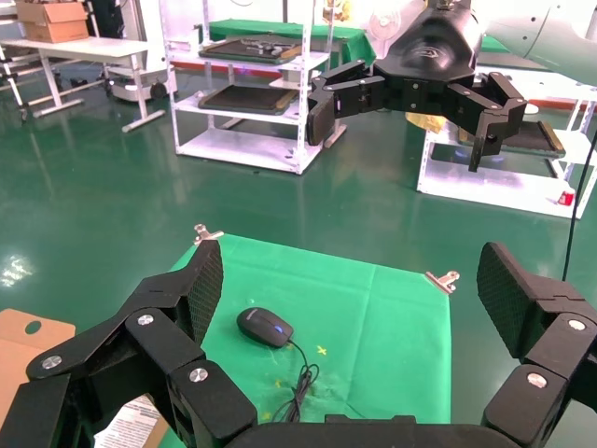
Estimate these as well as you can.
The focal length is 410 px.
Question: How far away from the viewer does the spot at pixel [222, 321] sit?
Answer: 75.2 centimetres

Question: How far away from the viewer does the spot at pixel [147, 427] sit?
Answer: 58.3 centimetres

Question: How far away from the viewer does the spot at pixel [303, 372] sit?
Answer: 65.8 centimetres

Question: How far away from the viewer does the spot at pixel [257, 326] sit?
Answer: 70.0 centimetres

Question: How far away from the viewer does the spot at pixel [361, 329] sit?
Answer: 74.0 centimetres

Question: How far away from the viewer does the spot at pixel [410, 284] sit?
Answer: 84.3 centimetres

